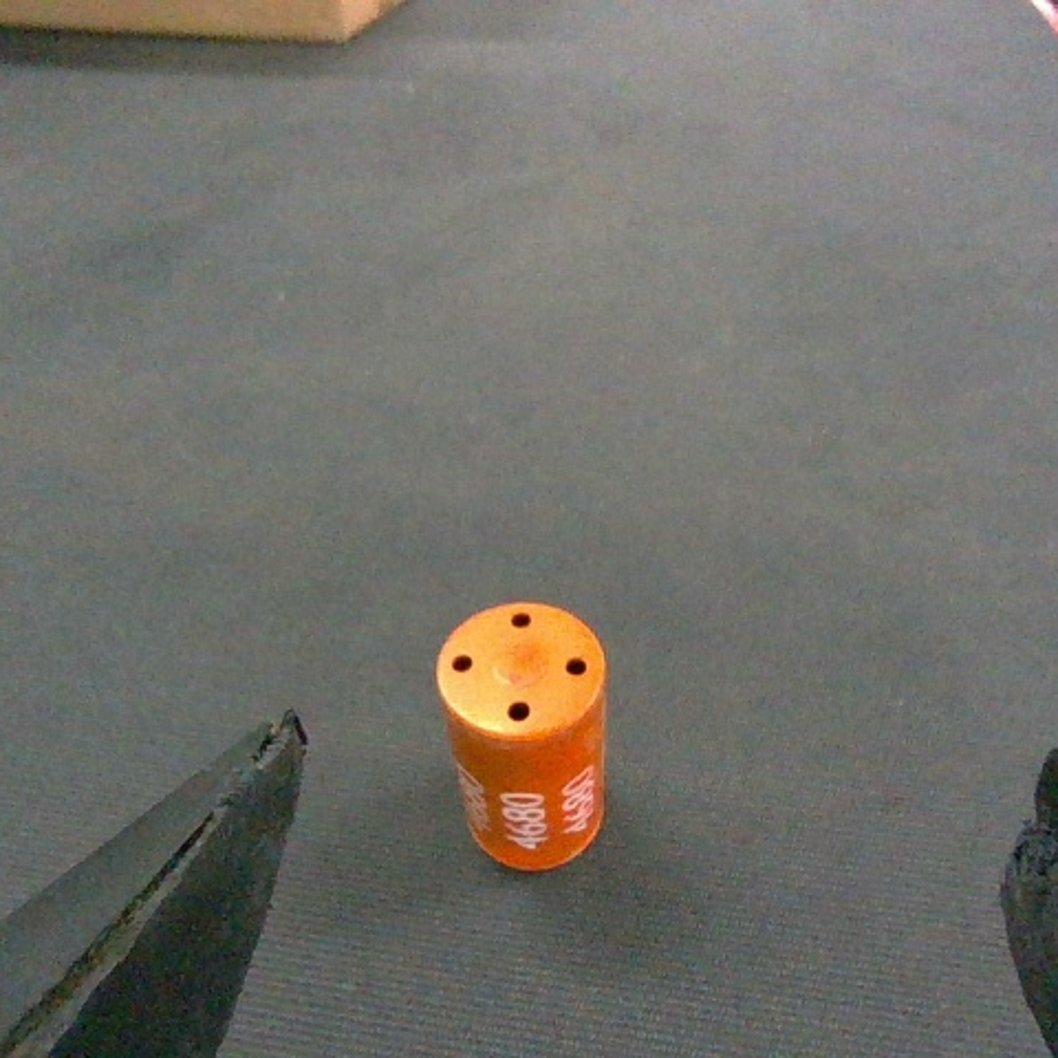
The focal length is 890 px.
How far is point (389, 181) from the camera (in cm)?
67.5
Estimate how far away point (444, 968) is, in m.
0.259
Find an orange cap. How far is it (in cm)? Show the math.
Position in the image: (523, 671)
Edges: (450, 736), (602, 736)
Apparent size = 602 - 450 = 152 px
Real size: about 4.1 cm
Depth = focal length * real size / apparent size = 890 * 4.1 / 152 = 24.0 cm
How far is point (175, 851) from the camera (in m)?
0.078
